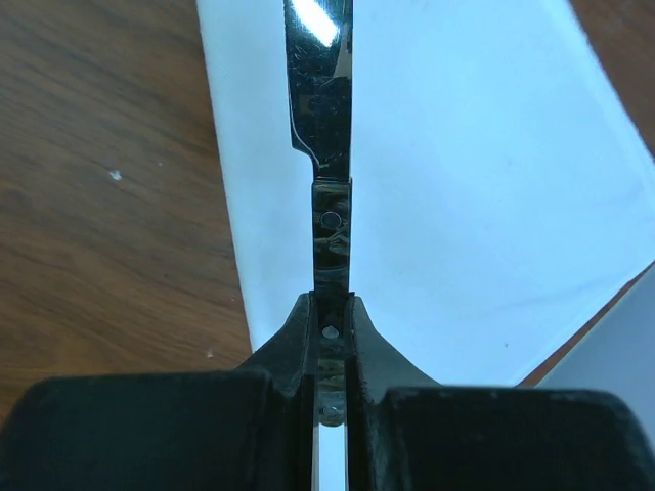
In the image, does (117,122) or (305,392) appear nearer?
(305,392)

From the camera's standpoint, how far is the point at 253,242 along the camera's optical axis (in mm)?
221

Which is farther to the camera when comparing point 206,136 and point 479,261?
point 479,261

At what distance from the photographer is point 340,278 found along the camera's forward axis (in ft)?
0.45

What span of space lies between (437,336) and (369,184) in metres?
0.13

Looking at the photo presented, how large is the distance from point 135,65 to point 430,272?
200 millimetres

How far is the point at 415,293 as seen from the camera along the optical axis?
0.890 ft

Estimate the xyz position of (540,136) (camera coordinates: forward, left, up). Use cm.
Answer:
(24.1, -12.4, 7.0)

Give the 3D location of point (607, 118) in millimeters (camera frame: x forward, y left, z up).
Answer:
(248, -169, 83)

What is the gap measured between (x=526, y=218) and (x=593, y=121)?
0.07m

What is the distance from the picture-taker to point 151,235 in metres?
0.21

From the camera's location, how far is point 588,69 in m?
0.23

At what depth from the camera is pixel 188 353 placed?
0.25 meters

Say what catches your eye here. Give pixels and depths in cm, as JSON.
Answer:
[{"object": "knife", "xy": [319, 123], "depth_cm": 11.1}]

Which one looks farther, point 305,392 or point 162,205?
point 162,205

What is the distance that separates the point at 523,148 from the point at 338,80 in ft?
0.58

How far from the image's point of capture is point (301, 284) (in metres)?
0.24

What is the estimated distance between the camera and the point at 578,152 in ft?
0.83
